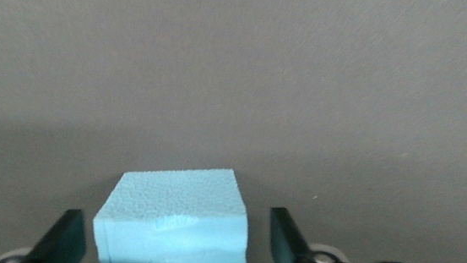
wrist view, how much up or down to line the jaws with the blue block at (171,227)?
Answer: Up by 2.1 cm.
